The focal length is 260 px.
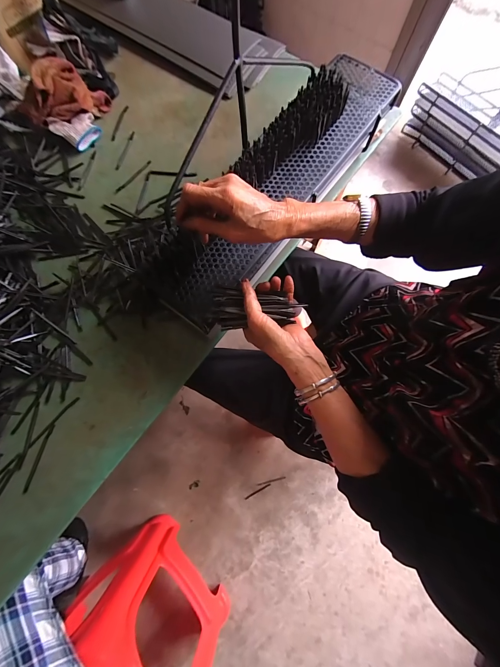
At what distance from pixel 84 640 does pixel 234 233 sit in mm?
828

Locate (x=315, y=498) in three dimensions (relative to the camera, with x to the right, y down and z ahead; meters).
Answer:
(0.241, 0.613, 0.953)

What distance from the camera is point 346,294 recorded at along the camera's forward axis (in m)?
0.52

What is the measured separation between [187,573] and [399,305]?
0.96m

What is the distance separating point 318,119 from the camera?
41.3 centimetres

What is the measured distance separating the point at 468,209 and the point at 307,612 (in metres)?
1.24

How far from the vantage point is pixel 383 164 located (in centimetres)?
126.2

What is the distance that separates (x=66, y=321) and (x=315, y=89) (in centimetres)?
59.4

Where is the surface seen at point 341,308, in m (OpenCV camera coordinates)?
(0.184, -0.049, 0.515)

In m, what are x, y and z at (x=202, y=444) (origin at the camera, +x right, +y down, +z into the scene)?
(-0.184, 0.427, 0.992)

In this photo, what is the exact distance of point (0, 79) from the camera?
58.9 centimetres

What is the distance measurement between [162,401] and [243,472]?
673 millimetres

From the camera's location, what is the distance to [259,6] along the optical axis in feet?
4.08

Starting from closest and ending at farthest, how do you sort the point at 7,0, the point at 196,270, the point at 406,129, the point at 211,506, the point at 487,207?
1. the point at 487,207
2. the point at 196,270
3. the point at 7,0
4. the point at 211,506
5. the point at 406,129

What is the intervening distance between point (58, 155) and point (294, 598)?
57.92 inches

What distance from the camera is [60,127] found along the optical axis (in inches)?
22.08

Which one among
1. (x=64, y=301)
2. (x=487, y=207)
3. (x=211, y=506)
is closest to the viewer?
(x=487, y=207)

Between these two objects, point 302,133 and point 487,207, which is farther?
point 302,133

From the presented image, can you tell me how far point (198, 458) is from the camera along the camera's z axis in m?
0.98

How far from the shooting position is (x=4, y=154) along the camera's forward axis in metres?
0.57

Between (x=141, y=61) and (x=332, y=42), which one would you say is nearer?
(x=141, y=61)

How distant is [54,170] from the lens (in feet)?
1.89

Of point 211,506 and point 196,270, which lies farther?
point 211,506
